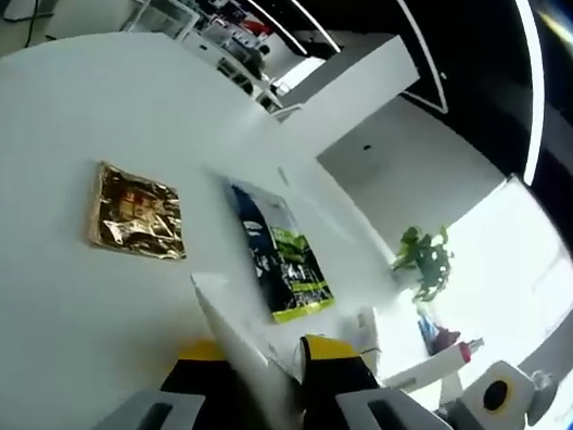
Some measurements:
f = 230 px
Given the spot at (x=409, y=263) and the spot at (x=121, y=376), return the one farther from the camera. spot at (x=409, y=263)
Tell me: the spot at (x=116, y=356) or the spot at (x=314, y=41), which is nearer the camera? spot at (x=116, y=356)
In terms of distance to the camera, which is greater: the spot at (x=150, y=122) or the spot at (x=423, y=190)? spot at (x=423, y=190)
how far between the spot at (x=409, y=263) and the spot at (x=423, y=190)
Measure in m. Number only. 2.07
